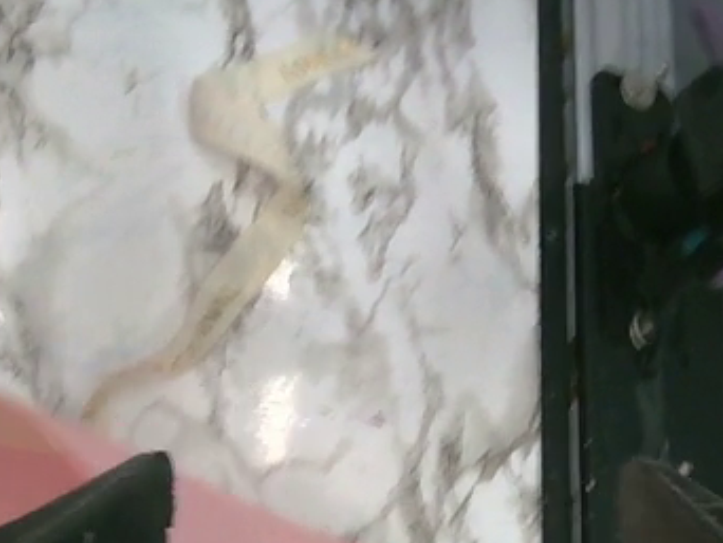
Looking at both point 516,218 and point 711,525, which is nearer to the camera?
point 711,525

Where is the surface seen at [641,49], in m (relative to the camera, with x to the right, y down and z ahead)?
(0.211, -0.166, 0.629)

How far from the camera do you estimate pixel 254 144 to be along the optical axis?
476mm

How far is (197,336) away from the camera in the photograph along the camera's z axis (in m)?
0.429

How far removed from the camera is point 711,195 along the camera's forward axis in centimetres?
46.8

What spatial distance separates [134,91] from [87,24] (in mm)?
41

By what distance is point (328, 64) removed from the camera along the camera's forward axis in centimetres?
51.2

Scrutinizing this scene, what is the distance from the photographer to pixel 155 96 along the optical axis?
461 mm

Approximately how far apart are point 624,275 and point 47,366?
362 millimetres

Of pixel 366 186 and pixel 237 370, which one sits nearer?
pixel 237 370

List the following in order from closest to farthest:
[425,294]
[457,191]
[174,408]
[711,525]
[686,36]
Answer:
[711,525] → [174,408] → [425,294] → [457,191] → [686,36]

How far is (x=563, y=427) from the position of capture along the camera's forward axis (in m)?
0.504

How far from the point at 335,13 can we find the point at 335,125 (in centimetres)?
7.5

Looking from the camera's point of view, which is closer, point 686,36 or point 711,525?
point 711,525

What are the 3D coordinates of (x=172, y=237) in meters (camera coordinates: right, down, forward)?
(-0.097, -0.016, 0.440)

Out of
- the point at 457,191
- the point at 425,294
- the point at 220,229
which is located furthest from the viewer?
the point at 457,191

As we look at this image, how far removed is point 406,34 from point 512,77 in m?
0.080

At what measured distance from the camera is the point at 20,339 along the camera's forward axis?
1.298ft

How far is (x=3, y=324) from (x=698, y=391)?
1.422 ft

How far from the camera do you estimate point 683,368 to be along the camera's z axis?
0.554m

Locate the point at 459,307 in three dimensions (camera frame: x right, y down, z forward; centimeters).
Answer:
(6.0, 2.2, 49.9)

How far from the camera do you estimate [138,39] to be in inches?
18.40

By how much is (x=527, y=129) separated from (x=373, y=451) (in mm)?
248
